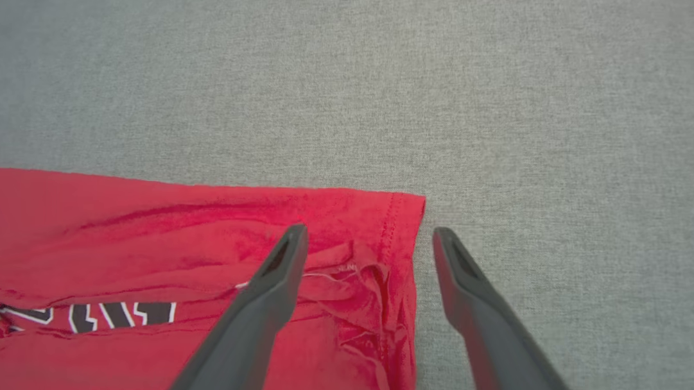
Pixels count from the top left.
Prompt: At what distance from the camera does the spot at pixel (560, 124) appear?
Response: 6.7 in

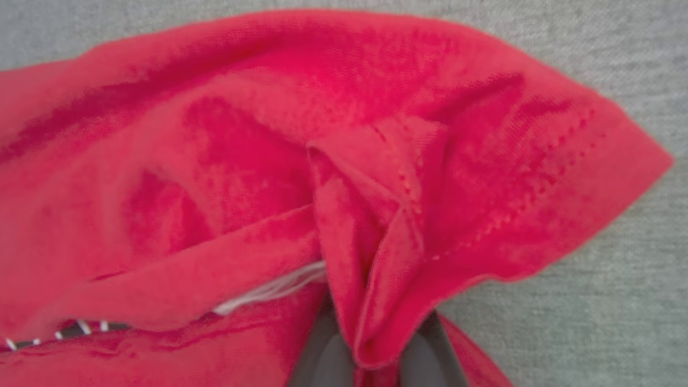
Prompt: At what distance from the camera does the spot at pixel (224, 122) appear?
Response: 4.2 in

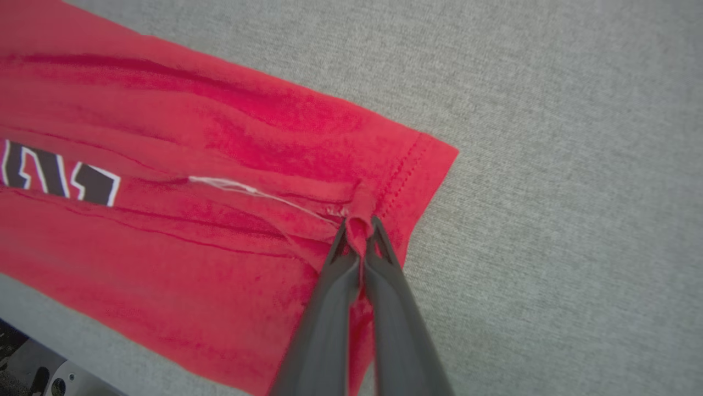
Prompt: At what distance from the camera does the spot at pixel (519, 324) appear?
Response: 4.3 in

